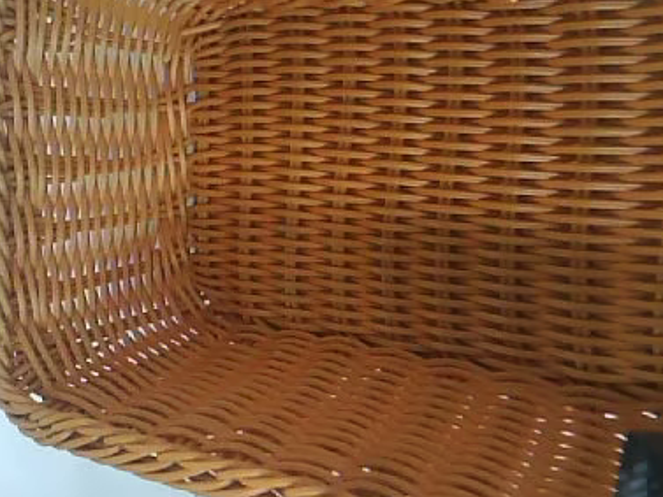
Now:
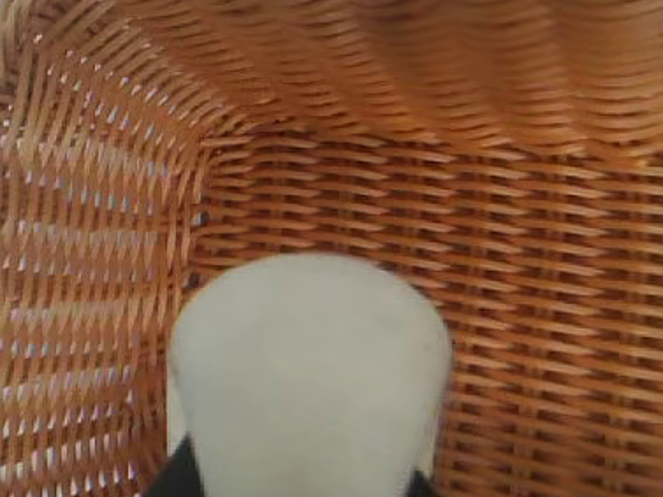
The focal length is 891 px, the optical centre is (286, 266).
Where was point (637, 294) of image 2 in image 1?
[517, 110]
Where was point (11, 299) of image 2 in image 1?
[45, 177]
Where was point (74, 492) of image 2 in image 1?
[123, 317]
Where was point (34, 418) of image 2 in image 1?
[82, 265]
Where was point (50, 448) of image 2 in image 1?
[98, 286]
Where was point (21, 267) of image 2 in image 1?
[49, 152]
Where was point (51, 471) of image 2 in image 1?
[102, 302]
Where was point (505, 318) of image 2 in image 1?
[423, 145]
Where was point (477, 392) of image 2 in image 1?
[406, 206]
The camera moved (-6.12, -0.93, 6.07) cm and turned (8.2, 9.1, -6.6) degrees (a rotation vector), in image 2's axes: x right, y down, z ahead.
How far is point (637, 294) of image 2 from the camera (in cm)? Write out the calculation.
Same point in image 1: (517, 110)
Lens distortion: small
With the camera's turn undone = (517, 110) rotated by (-8.2, -9.1, 6.6) degrees = (377, 260)
Shift in x = 377 − 637 = -260 px
Pixels from centre = 377 − 286 = 91 px
Depth = (focal length × move right − pixels from centre × move ahead) / shift = (891 × (-6.12) − 91 × 6.07) / (-260) = (-5452.92 − 552.37) / (-260) = -6005.29 / (-260) = 23.1 cm
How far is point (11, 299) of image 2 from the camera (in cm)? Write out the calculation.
Same point in image 1: (45, 177)
Lens distortion: small
With the camera's turn undone = (45, 177) rotated by (-8.2, -9.1, 6.6) degrees = (-108, 266)
Shift in x = -108 − 11 = -119 px
Pixels from centre = -108 − 286 = -394 px
Depth = (focal length × move right − pixels from centre × move ahead) / shift = (891 × (-6.12) − (-394) × 6.07) / (-119) = (-5452.92 − (-2391.58)) / (-119) = -3061.34 / (-119) = 25.7 cm
